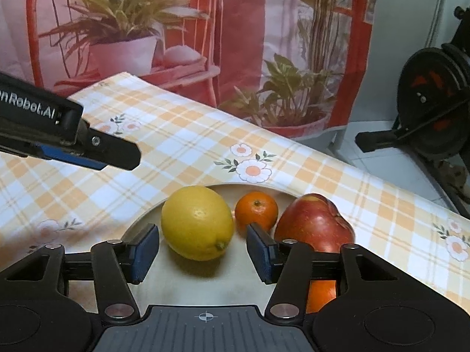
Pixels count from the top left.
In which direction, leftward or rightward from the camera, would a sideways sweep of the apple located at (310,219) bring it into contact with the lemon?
leftward
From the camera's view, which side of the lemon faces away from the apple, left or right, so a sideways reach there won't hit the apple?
left
